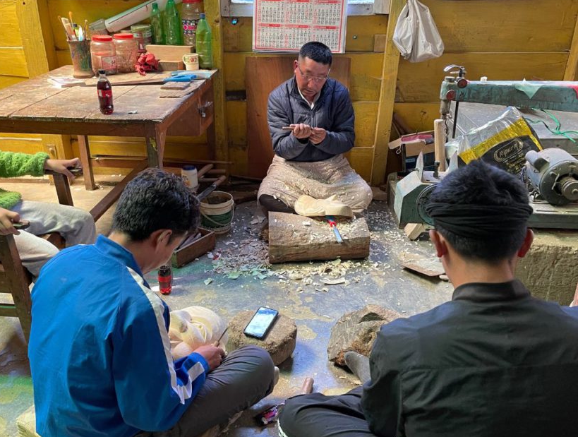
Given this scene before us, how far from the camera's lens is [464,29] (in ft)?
13.3

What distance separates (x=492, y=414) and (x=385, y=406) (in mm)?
331

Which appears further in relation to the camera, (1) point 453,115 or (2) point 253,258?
(2) point 253,258

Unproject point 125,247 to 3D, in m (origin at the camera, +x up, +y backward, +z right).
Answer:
(-0.09, -1.50, -0.50)

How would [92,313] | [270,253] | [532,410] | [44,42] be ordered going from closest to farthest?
[532,410] → [92,313] → [270,253] → [44,42]

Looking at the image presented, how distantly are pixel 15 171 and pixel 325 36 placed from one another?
2.58m

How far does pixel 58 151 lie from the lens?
14.6 feet

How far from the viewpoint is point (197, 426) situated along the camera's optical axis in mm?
1750

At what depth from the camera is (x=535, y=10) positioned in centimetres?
400

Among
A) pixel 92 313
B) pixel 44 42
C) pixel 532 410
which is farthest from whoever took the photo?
pixel 44 42

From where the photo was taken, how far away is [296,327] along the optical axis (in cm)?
250

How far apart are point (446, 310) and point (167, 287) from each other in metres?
2.11

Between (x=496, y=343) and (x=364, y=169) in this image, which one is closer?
(x=496, y=343)

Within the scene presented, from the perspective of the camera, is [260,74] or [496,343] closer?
[496,343]

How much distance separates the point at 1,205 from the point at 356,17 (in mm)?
3003

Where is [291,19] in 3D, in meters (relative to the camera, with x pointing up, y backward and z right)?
(1.61, -4.01, 0.02)

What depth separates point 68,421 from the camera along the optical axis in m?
1.50

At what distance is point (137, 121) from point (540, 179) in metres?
2.04

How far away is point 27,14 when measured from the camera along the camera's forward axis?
13.1 feet

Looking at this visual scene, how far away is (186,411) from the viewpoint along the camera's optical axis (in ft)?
5.70

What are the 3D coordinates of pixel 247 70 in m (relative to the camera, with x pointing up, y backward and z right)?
(1.26, -4.21, -0.36)

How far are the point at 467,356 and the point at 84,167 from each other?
12.9ft

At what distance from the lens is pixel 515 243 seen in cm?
121
